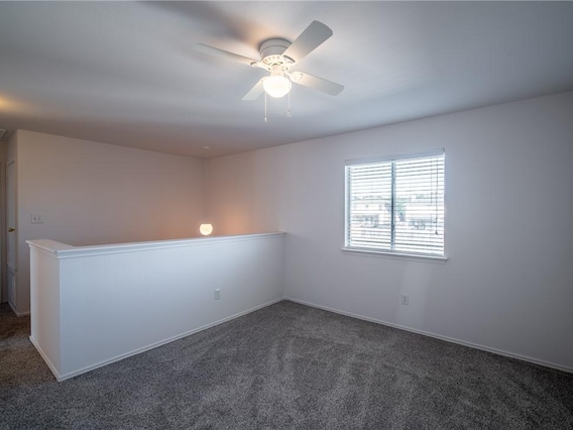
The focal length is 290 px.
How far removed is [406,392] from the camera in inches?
86.8

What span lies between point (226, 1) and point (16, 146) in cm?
387

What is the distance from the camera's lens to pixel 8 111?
3.08 metres

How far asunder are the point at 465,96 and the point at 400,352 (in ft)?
8.04

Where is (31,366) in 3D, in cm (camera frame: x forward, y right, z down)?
(258, -218, 130)

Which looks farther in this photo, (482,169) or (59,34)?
(482,169)

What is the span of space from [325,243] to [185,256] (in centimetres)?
185

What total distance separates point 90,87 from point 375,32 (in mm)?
2288

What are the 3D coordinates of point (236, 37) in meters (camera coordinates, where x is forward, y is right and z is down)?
(1.77, -0.30, -1.06)

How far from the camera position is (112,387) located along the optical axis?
2297 millimetres

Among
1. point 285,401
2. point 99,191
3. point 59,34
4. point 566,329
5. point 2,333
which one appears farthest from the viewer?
point 99,191

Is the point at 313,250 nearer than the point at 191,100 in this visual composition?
No

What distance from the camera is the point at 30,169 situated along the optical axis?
3.84 metres

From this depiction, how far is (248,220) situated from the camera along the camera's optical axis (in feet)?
16.6

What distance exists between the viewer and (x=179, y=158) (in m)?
5.39

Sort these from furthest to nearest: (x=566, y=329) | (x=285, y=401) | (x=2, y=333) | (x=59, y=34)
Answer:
(x=2, y=333), (x=566, y=329), (x=285, y=401), (x=59, y=34)

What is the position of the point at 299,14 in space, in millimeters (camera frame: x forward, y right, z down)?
(1548, 68, -1053)

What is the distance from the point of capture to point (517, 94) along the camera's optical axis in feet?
8.32

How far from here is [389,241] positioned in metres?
3.53

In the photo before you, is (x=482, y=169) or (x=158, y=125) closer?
(x=482, y=169)

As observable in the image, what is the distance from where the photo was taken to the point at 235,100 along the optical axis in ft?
9.10

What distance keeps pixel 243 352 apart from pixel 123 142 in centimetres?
353

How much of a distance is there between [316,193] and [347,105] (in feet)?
4.98
